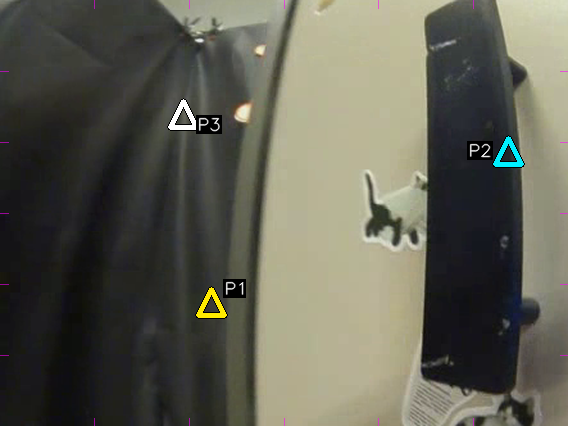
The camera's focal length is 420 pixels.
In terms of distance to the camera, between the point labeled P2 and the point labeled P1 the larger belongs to the point labeled P1.
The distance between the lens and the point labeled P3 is 100.4cm.
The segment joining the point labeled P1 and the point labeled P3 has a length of 53.2cm.
